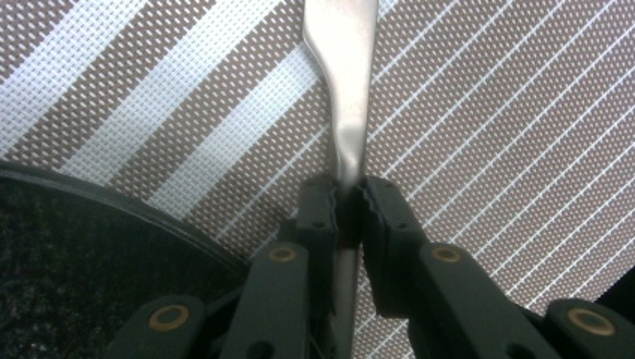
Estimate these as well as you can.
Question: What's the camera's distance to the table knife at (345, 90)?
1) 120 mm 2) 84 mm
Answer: 2) 84 mm

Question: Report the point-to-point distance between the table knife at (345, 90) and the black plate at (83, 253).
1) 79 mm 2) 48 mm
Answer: 1) 79 mm

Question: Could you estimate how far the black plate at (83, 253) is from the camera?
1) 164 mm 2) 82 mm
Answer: 2) 82 mm

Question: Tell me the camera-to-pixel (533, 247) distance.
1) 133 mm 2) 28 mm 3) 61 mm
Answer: 1) 133 mm

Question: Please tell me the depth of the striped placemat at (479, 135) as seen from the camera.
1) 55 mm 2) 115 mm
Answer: 2) 115 mm

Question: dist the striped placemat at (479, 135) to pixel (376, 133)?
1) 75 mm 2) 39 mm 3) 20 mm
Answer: 2) 39 mm

